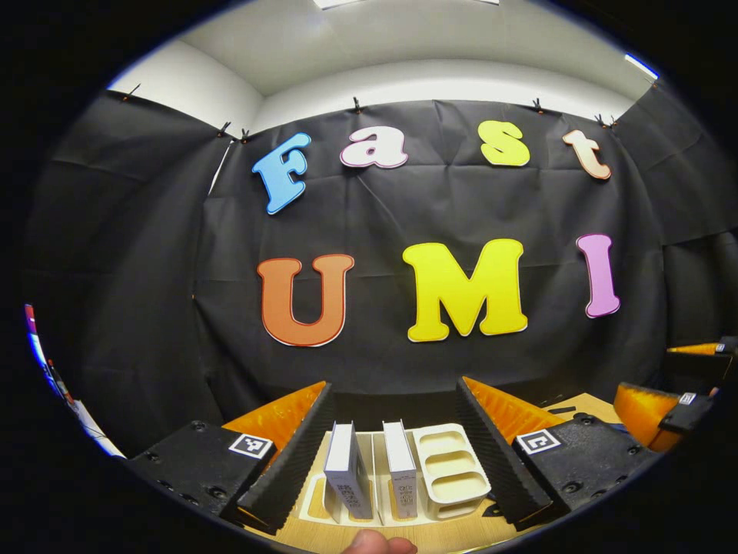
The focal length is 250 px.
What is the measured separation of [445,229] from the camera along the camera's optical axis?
1.875 ft

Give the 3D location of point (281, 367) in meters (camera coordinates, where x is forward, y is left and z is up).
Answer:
(0.613, 0.250, -0.284)

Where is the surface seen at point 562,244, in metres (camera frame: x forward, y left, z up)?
(0.497, -0.511, 0.103)

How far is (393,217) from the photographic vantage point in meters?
0.599

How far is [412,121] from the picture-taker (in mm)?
630

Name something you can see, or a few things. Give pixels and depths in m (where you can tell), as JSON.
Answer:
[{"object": "white bookshelf", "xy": [449, 469]}, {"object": "table", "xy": [578, 404], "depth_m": 0.453}]

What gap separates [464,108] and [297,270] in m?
0.800

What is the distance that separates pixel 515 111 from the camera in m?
0.556

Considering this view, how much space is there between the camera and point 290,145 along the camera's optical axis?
0.695m

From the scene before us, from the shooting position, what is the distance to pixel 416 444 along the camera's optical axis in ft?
1.028

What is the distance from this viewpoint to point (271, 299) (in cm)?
62.5

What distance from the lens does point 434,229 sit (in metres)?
0.577

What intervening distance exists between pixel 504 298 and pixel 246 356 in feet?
2.407

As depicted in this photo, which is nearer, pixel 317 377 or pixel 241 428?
pixel 241 428

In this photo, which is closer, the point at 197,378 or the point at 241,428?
the point at 241,428

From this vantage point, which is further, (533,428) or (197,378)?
(197,378)

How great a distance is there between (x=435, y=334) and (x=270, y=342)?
443mm

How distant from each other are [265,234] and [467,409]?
2.267 feet
